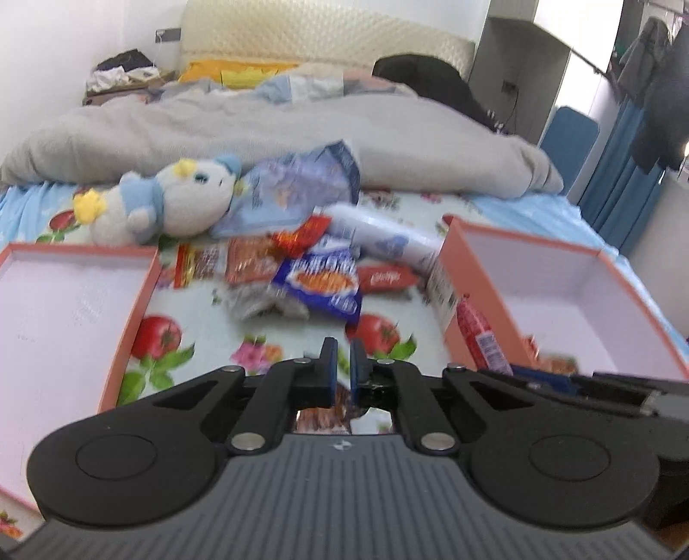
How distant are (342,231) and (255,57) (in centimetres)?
165.7

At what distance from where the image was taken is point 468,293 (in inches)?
13.66

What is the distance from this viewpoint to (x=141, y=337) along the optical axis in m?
0.307

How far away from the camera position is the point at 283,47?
152.6 centimetres

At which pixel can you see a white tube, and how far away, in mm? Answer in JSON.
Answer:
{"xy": [388, 241], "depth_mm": 474}

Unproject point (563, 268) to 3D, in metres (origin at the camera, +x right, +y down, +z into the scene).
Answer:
(0.380, -0.003, 0.464)

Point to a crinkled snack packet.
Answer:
(332,414)

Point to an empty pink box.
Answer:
[65, 302]

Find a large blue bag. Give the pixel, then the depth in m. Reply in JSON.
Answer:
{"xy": [302, 190], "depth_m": 0.509}

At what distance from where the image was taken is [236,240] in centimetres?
45.9

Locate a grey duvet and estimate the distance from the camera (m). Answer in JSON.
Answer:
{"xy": [302, 129], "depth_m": 0.674}

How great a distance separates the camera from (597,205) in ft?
6.247

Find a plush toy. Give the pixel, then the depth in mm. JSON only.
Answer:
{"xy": [168, 203], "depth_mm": 389}

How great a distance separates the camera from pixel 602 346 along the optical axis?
42.1 cm

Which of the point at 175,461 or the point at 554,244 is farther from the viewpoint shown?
the point at 554,244

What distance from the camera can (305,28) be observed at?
1478 millimetres

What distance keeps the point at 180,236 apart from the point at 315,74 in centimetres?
80.8

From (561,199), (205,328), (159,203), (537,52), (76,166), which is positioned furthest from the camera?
(537,52)

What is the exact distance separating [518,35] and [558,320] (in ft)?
6.955

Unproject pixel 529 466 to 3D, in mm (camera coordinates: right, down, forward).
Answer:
(36, 38, 45)

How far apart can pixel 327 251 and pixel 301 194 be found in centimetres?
13.1

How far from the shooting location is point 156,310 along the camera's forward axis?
341mm

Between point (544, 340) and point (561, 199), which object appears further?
point (561, 199)
